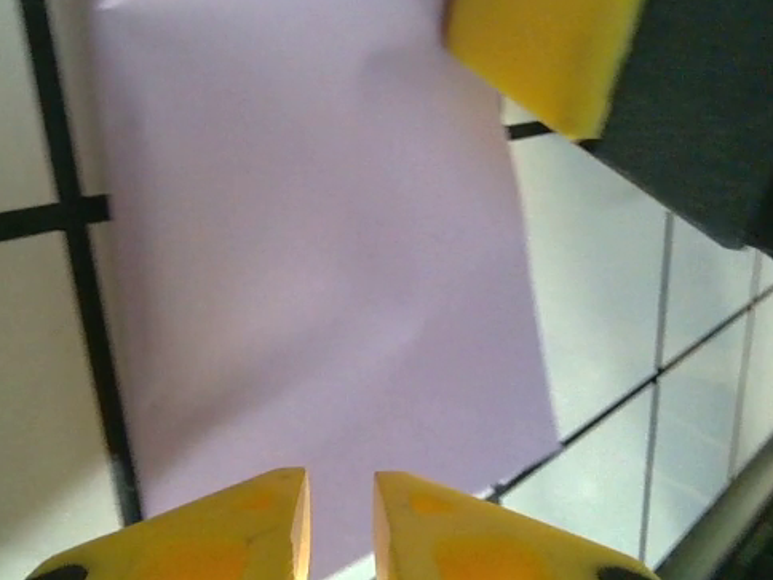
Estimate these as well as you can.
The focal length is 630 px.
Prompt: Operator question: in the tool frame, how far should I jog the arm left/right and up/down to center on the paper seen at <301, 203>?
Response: Go 0.7 centimetres left and 3.2 centimetres up.

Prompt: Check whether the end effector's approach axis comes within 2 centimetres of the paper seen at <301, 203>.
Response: No

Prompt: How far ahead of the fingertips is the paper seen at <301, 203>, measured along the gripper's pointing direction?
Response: I'd say 4.1 centimetres.

